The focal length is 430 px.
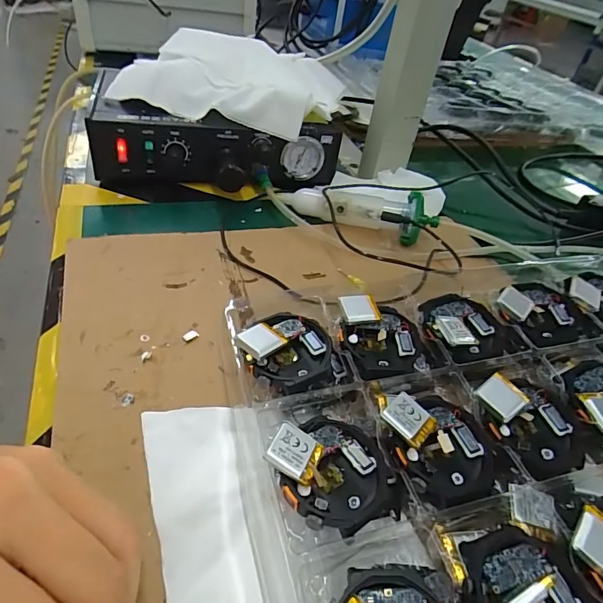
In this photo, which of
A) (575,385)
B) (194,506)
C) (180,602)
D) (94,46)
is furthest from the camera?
(94,46)

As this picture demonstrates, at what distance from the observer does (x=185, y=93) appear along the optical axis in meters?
0.407

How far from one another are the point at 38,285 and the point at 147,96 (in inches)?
55.20

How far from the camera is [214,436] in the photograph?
0.769 ft

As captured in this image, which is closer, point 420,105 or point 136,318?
point 136,318

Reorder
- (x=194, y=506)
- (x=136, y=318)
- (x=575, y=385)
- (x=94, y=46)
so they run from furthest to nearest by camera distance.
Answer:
(x=94, y=46) → (x=136, y=318) → (x=575, y=385) → (x=194, y=506)

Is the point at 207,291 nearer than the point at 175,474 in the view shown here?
No

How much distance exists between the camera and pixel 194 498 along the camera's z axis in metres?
0.207

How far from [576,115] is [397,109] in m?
0.449

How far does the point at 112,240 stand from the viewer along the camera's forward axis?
34.0cm

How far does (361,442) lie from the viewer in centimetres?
21.3

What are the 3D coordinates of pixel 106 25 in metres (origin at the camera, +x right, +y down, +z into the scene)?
(-0.302, -0.429, 0.668)

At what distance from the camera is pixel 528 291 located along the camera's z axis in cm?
30.5

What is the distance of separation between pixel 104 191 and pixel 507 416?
38.1 cm

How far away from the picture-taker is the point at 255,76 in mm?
429

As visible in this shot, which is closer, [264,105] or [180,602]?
[180,602]

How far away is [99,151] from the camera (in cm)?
39.3

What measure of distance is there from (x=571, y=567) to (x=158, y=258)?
310 mm

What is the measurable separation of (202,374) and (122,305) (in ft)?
0.270

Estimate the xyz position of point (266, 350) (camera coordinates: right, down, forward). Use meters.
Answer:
(-0.018, 0.026, 0.229)

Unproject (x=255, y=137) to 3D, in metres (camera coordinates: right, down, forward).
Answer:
(-0.045, -0.158, 0.416)

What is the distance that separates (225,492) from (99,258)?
0.672ft

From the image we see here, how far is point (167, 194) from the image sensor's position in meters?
0.434
